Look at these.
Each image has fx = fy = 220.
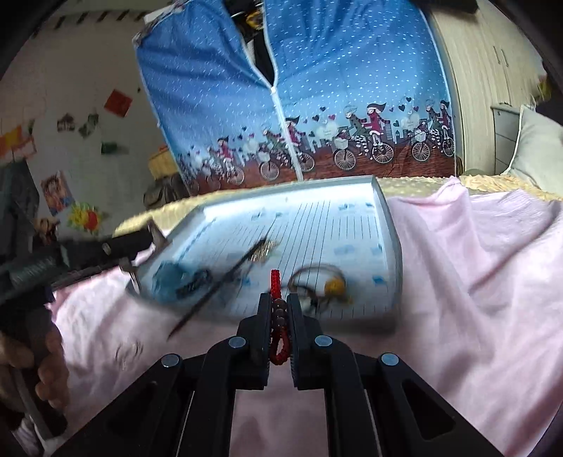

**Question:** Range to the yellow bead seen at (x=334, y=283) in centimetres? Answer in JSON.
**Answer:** {"answer_cm": 18.3}

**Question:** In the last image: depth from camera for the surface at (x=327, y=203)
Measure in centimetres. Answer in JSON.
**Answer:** {"answer_cm": 33.8}

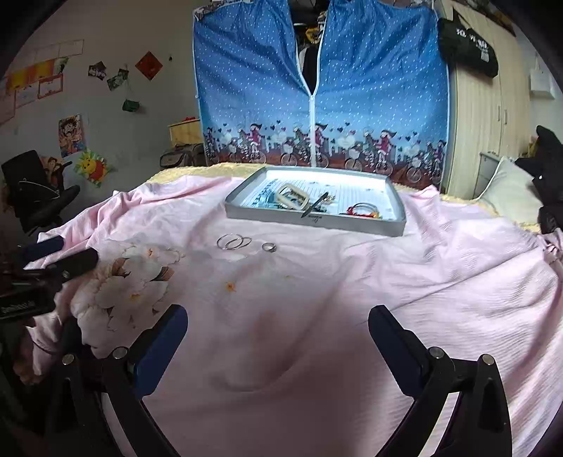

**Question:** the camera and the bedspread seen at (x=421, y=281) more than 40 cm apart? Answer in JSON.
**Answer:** {"answer": false}

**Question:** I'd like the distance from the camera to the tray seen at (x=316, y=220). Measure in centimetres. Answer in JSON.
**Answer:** {"answer_cm": 37.0}

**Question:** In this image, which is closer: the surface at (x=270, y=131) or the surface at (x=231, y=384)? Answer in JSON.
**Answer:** {"answer": "surface at (x=231, y=384)"}

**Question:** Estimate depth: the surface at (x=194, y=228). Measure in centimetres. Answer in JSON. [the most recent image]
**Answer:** {"answer_cm": 36.4}

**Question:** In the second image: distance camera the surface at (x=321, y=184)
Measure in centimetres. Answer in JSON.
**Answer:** {"answer_cm": 53.6}

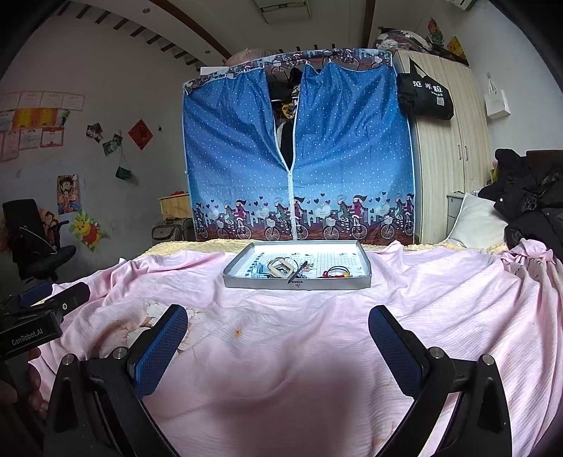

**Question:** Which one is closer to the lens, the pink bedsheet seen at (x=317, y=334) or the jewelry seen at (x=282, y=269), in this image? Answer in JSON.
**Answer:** {"answer": "pink bedsheet"}

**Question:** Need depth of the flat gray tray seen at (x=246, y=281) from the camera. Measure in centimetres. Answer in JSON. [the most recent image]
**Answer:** {"answer_cm": 49.0}

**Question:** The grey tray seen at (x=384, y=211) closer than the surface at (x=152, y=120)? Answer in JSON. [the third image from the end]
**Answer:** {"answer": true}

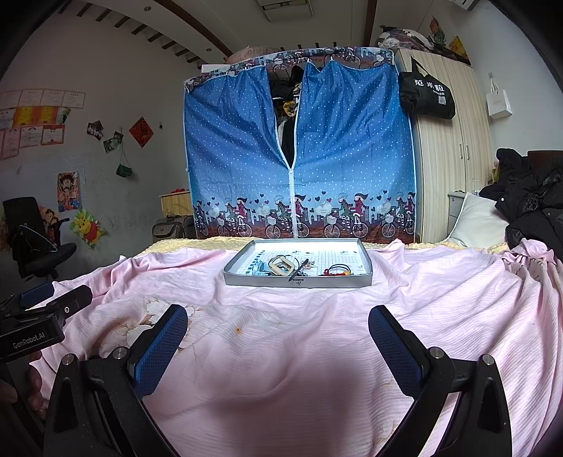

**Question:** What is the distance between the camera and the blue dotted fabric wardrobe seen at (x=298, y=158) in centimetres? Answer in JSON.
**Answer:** {"answer_cm": 122.9}

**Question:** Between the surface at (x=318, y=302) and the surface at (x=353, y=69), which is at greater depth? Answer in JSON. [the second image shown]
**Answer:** {"answer": "surface at (x=353, y=69)"}

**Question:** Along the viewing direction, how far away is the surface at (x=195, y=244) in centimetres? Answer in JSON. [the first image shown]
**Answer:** {"answer_cm": 35.8}

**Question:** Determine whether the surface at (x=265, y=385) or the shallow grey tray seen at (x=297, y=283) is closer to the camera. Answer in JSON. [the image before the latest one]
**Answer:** {"answer": "surface at (x=265, y=385)"}

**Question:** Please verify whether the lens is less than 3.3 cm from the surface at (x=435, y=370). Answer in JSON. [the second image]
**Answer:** {"answer": false}

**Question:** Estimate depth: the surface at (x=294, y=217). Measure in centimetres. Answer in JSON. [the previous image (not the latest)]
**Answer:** {"answer_cm": 130.1}

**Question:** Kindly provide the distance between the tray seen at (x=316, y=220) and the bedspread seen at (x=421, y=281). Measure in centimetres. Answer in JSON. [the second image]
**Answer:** {"answer_cm": 20.2}

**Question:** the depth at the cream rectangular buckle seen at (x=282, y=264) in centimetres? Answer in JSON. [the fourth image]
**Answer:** {"answer_cm": 49.1}

